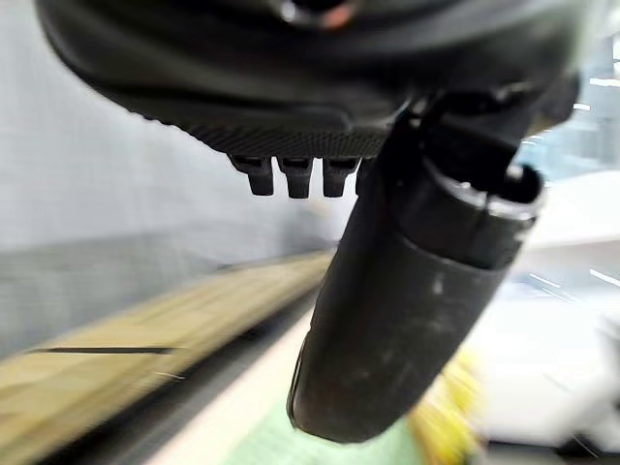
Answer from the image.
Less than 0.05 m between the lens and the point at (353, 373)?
no
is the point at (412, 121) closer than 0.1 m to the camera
yes
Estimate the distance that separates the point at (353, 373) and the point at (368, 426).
0.024 m
